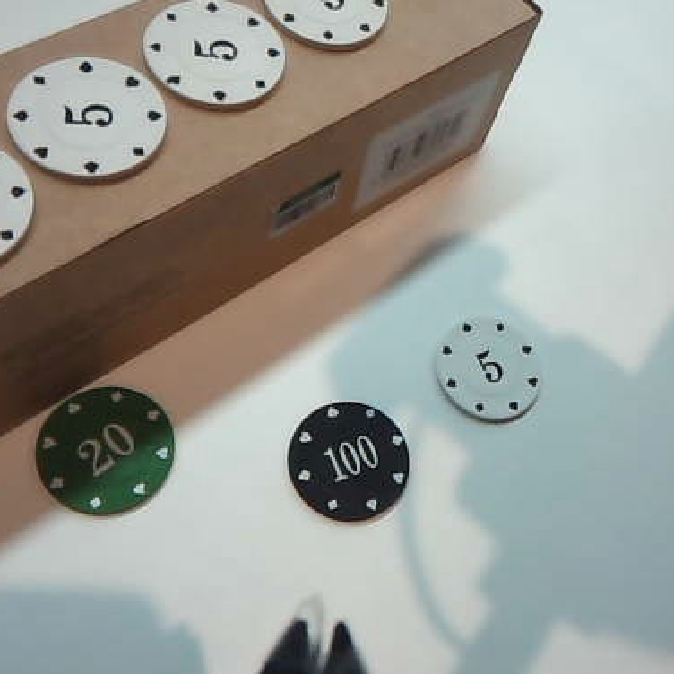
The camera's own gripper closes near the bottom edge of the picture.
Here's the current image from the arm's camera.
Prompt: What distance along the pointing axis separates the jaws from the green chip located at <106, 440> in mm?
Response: Around 130 millimetres.

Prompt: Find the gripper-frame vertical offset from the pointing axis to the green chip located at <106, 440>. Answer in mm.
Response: 66 millimetres down.

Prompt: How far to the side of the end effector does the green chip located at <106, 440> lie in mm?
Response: 78 millimetres left.

